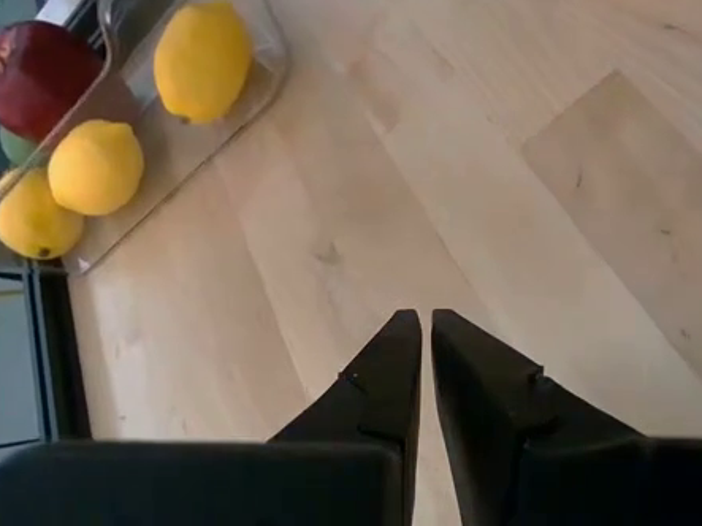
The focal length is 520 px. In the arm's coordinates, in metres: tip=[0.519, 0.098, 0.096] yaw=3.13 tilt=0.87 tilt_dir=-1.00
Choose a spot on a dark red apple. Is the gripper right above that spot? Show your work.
Dark red apple: at (38, 68)
Where the gripper would land: (558, 372)
Gap right in the image ≈ -0.252 m
Gap up in the image ≈ 0.179 m
Image right, in the arm's axes = (cos(yaw), sin(yaw)) = (cos(3.13), sin(3.13)) = (-1.000, 0.012)
Image up, in the arm's axes = (-sin(yaw), cos(yaw)) = (-0.012, -1.000)
Move = gap right × image right + gap up × image up = -0.252 × (-1.000, 0.012) + 0.179 × (-0.012, -1.000) = (0.250, -0.182) m
Goal = tip + move = (0.519, 0.098) + (0.250, -0.182) = (0.769, -0.084) m
Length of the move = √(0.250² + (-0.182)²) = 0.309 m
Lined up (within 0.02 m)? 0.309 ≥ 0.02, so no
